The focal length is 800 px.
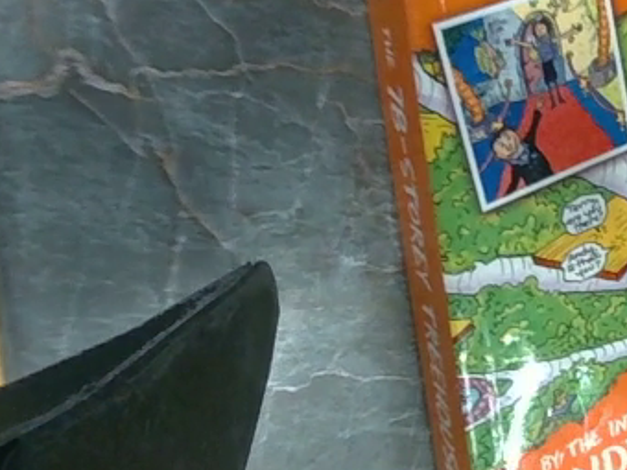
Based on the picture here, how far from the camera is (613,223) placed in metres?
0.16

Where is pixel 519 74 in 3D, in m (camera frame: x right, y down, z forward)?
(0.039, -0.031, 0.149)

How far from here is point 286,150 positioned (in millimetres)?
167

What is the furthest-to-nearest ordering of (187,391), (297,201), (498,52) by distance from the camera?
(297,201) → (498,52) → (187,391)

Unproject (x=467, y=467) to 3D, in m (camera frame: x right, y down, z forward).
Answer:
(0.034, 0.051, 0.174)

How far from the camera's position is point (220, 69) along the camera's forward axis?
0.16 metres

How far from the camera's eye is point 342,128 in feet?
0.55

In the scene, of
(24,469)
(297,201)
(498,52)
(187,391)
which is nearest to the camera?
(24,469)

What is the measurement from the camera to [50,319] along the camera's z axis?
165mm

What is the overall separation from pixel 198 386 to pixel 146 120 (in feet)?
0.20

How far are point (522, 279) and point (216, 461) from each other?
0.07 metres

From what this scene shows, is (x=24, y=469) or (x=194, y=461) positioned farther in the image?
(x=194, y=461)

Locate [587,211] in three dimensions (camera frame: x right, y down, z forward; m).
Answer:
(0.057, -0.005, 0.161)

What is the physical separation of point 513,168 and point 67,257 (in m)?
0.09

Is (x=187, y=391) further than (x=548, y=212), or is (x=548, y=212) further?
(x=548, y=212)

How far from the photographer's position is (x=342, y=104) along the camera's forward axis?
0.17 m

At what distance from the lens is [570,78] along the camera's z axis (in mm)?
151

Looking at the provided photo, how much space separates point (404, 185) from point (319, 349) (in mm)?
42

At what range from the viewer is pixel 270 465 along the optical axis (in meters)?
0.19

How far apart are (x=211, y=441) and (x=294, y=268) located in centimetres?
5.7

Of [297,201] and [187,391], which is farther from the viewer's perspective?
[297,201]

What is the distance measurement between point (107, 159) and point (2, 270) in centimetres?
2.6

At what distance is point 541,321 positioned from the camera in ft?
0.54
